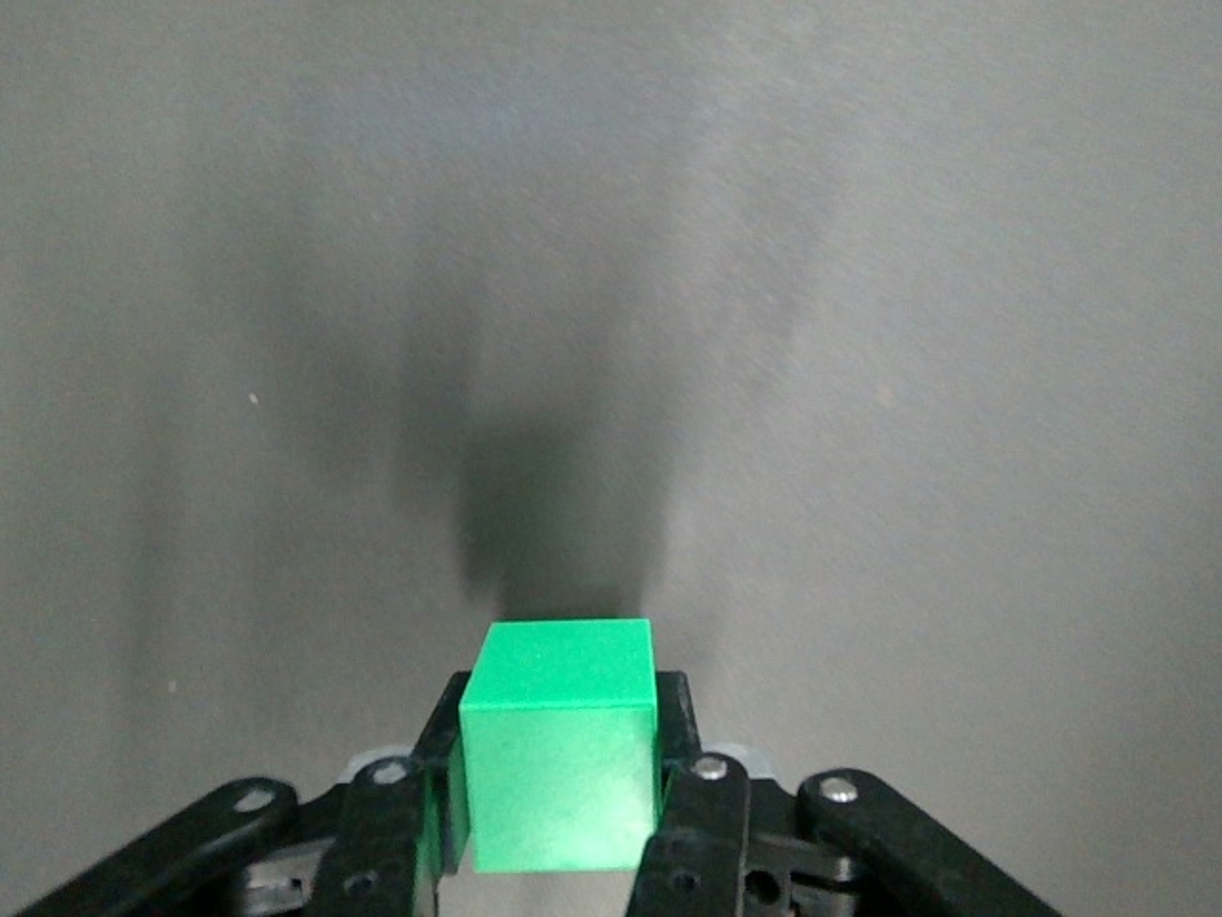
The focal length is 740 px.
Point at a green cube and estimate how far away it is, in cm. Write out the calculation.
Position in the image: (562, 747)
Edges: (558, 621), (558, 872)
Apparent span = 872 − 621 = 251 px
Actual span ≈ 4.6 cm
Depth = focal length × actual span ÷ apparent span = 740 × 4.6 ÷ 251 = 13.6 cm
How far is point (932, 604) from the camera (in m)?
0.174
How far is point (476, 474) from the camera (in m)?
0.164
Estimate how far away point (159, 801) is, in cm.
17.9
